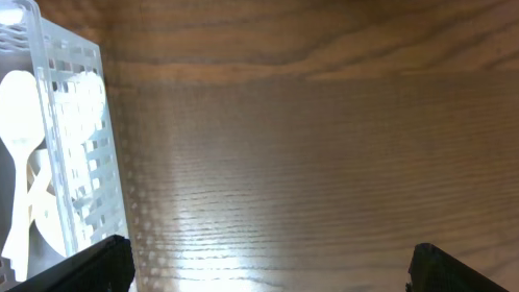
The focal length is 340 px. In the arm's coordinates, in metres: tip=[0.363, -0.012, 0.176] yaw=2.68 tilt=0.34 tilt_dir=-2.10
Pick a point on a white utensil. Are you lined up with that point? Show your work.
White utensil: at (14, 111)
Going straight down, the gripper lands at: (264, 164)
Gap right in the image: about -0.192 m
Gap up in the image: about 0.044 m
Image right, in the arm's axes = (cos(yaw), sin(yaw)) = (cos(2.68), sin(2.68)) = (-0.895, 0.445)
Image up, in the arm's axes = (-sin(yaw), cos(yaw)) = (-0.445, -0.895)
Move = gap right * image right + gap up * image up = -0.192 * (-0.895, 0.445) + 0.044 * (-0.445, -0.895) = (0.152, -0.125) m
Goal = tip + move = (0.363, -0.012) + (0.152, -0.125) = (0.515, -0.137) m
Length of the move = sqrt(0.152^2 + (-0.125)^2) = 0.197 m
Lined up (within 0.02 m)? 0.197 >= 0.02, so no
